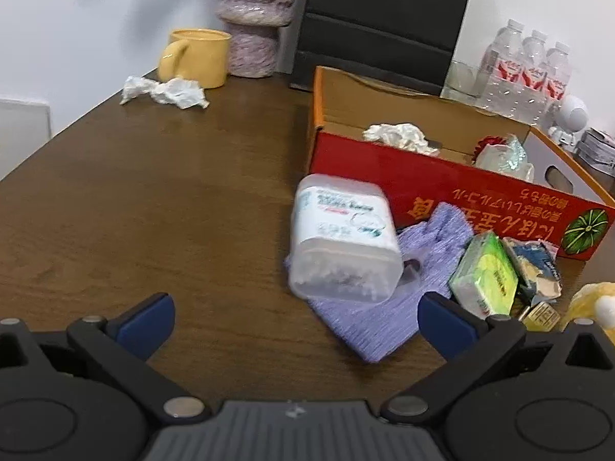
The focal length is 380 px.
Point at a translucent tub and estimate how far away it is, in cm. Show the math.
Pixel: (342, 240)
Edges: (290, 235), (398, 244)
Apparent size = sqrt((398 - 290)**2 + (244 - 235)**2) = 108 px
Real size ~ 6.4 cm
Distance = focal length * real size / apparent size = 380 * 6.4 / 108 = 22.5 cm
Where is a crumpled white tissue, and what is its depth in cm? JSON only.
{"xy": [396, 135], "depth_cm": 43.2}
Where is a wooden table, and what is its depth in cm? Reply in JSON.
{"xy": [94, 217], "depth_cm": 25.7}
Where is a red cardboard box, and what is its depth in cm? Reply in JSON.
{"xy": [452, 186], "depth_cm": 29.0}
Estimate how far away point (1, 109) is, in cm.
77.1
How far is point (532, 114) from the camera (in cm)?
68.3
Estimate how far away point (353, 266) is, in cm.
21.4
